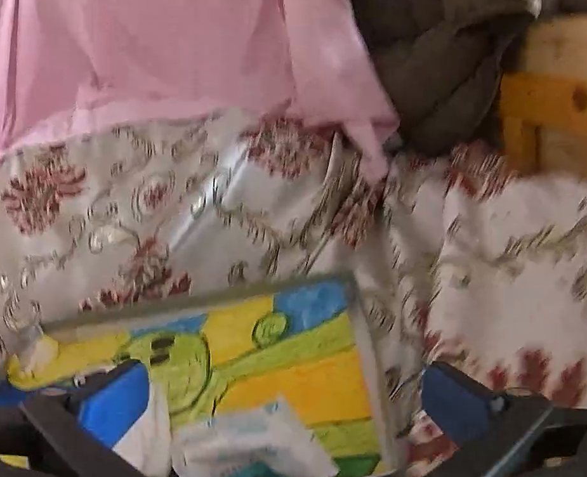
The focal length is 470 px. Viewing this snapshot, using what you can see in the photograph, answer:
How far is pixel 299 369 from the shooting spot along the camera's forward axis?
1.211 ft

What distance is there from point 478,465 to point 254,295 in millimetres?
405

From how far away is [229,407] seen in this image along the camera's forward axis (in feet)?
1.13

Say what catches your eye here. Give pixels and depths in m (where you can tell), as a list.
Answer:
- quilted olive jacket (458, 2): 0.486 m
- white packet (255, 446)

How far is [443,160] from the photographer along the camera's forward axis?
2.007ft

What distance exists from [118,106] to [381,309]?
564 mm

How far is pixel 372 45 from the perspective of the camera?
65.9 centimetres

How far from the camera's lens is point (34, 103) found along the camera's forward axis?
0.88m

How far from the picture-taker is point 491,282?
33.6cm

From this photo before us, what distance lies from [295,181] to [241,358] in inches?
10.26

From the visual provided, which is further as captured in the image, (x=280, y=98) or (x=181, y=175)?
(x=280, y=98)

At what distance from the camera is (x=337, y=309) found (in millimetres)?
426

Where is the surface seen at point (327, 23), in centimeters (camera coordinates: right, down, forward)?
(5.0, -31.7, 64.3)

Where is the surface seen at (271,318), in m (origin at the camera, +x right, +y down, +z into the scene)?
(-0.021, 0.074, 0.437)

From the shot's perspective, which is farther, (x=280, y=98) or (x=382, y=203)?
(x=280, y=98)

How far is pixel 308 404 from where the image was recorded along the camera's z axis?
32.9cm

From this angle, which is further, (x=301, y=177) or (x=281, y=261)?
(x=301, y=177)

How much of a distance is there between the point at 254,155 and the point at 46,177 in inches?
12.90
